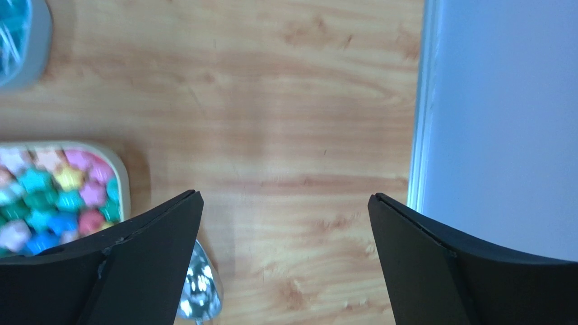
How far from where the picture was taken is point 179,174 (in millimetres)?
308

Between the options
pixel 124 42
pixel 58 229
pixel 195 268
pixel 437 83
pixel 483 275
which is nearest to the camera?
pixel 483 275

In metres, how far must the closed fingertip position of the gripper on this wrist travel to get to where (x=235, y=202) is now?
0.19

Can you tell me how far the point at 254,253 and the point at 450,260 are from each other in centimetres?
29.5

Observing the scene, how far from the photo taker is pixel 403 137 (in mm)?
386

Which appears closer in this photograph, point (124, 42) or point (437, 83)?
point (124, 42)

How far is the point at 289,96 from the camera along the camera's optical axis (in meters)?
0.33

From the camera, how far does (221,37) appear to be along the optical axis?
303 millimetres

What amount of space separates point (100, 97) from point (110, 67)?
30 millimetres

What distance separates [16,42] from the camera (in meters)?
0.24

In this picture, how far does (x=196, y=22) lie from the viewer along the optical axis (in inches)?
11.59

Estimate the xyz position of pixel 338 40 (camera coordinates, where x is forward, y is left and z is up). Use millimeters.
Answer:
(342, -63, 143)

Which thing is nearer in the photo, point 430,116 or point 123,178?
point 123,178

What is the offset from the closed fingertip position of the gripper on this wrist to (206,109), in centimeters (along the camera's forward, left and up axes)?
(15.8, 8.3, 7.3)

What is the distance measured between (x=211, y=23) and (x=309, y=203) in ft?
0.75

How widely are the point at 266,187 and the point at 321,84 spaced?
5.36 inches

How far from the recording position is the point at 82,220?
0.883 feet

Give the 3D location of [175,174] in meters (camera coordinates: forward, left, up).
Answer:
(0.307, 0.116, -0.013)

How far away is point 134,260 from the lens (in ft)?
0.28

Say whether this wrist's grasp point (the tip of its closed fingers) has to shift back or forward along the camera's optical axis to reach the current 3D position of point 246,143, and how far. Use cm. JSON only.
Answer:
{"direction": "forward", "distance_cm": 17.6}

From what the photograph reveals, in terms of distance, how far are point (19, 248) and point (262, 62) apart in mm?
284

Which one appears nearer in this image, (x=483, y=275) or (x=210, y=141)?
(x=483, y=275)

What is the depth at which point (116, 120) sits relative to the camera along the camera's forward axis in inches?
11.19

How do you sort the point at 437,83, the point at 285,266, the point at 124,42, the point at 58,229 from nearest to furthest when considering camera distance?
the point at 58,229 → the point at 124,42 → the point at 285,266 → the point at 437,83

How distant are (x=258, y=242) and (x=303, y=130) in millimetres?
142

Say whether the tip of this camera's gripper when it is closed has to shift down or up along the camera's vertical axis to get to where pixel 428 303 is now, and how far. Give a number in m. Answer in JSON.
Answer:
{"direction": "down", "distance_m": 0.024}

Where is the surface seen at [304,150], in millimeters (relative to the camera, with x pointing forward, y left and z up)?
(347, -22, 14)
